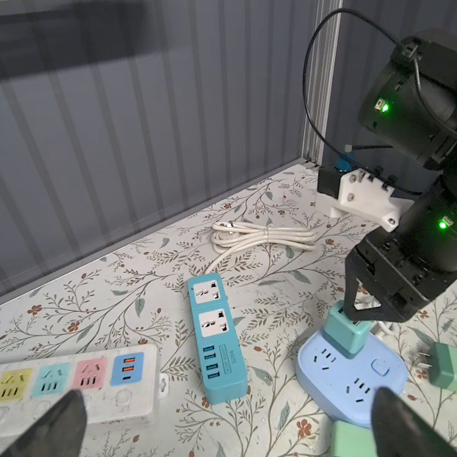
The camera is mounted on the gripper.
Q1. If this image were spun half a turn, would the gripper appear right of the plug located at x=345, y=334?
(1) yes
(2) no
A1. (1)

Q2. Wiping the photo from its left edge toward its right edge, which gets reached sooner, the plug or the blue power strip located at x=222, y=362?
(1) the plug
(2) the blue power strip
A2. (2)

